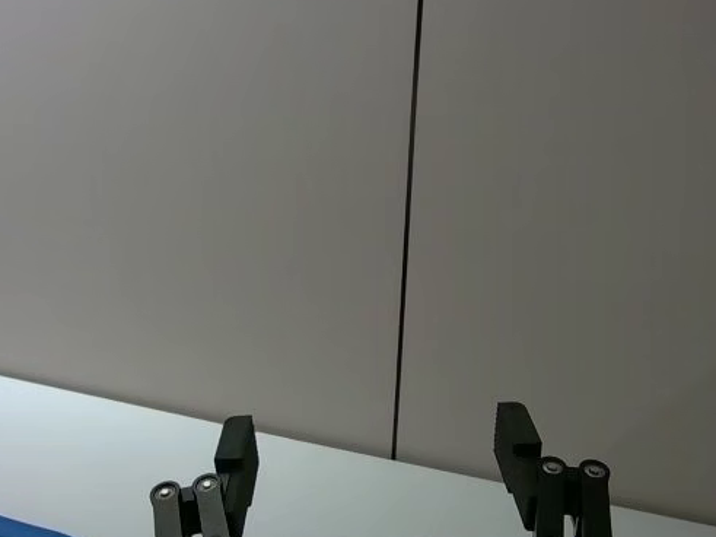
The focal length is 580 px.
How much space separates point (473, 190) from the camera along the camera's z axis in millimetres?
483

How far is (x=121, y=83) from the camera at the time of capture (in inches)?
22.12

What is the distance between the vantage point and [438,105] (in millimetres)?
473

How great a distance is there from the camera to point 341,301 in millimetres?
551

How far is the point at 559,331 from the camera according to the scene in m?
0.493

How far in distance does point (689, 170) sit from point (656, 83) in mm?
68

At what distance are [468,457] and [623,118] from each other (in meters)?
0.335

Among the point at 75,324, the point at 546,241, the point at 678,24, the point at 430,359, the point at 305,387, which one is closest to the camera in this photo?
the point at 678,24

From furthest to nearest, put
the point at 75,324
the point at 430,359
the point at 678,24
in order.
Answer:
the point at 75,324, the point at 430,359, the point at 678,24

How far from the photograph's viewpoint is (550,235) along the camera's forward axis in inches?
18.61

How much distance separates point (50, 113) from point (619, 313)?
1.920ft

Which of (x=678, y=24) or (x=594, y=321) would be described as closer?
(x=678, y=24)

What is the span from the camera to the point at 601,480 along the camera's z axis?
0.478 feet

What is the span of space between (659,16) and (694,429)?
33.0 centimetres

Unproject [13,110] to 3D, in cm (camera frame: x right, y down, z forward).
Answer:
(-36.6, -16.8, 61.0)

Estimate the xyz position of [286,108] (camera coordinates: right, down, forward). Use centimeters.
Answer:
(-6.4, -14.3, 51.6)

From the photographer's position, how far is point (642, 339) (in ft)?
1.546

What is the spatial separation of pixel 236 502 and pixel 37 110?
591 mm

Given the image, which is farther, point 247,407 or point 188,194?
point 247,407

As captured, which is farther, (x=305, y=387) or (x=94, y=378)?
(x=94, y=378)

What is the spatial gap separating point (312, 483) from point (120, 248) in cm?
32.0

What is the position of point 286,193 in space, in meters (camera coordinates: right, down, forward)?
(-0.067, -0.070, 0.539)

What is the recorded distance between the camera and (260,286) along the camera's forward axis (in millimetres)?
576
